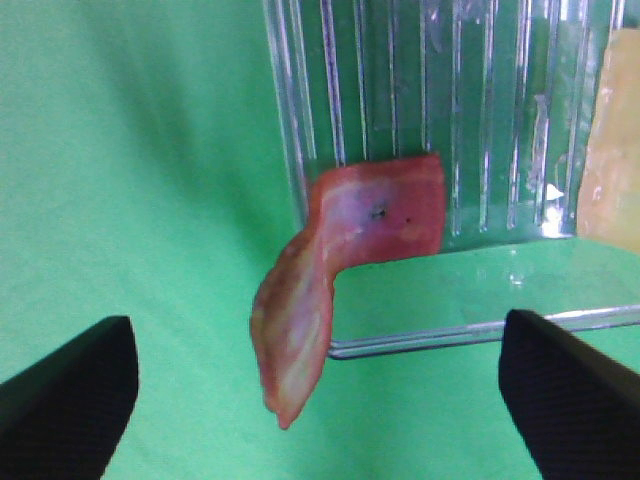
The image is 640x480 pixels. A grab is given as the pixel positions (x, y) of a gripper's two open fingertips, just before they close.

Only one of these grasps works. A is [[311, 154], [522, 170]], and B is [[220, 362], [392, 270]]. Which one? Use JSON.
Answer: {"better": "B", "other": "misses"}

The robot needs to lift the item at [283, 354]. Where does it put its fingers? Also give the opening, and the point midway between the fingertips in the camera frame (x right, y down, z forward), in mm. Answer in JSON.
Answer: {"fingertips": [[224, 305], [356, 292]], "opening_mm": 38, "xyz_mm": [-8, 23, 141]}

